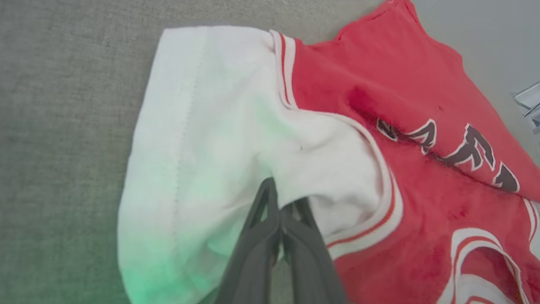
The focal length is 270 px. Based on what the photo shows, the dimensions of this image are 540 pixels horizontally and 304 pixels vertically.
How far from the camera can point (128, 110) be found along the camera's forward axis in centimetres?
11.1

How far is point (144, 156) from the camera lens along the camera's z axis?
10.4 centimetres

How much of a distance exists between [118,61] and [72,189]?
0.185ft

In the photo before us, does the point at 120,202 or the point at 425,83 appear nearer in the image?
the point at 120,202

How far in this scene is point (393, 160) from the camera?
16.9 centimetres

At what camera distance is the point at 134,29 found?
0.416ft

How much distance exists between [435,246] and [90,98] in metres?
0.186

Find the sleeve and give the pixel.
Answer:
(197, 132)

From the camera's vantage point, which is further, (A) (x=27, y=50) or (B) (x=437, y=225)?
(B) (x=437, y=225)

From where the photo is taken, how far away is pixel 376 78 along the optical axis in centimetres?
19.4

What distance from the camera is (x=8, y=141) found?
0.092 metres

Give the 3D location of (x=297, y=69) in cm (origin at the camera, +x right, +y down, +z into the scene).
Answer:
(1.5, -4.6, 14.8)

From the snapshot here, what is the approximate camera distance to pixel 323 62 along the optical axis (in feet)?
0.519

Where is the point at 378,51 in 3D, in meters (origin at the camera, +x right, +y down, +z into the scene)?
(0.089, -0.082, 0.215)

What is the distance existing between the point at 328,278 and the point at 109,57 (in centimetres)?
12.0

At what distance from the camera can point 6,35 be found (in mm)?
102

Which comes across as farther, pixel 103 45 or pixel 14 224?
pixel 103 45
